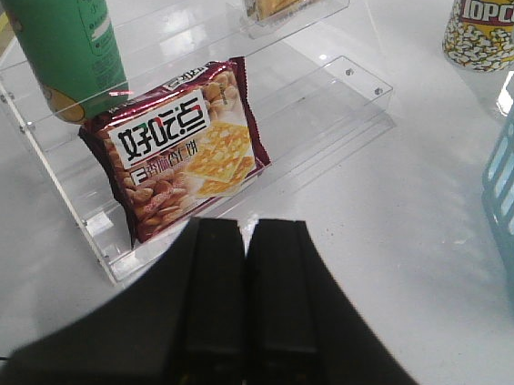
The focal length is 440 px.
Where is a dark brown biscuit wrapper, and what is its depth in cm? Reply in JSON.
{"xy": [180, 147], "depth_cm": 36.2}
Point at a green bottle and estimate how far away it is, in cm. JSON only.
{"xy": [61, 30], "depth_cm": 30.0}
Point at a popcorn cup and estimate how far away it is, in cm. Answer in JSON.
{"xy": [488, 7], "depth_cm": 49.4}
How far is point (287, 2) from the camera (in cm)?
43.5
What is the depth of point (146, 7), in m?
0.672
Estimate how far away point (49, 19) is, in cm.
29.2
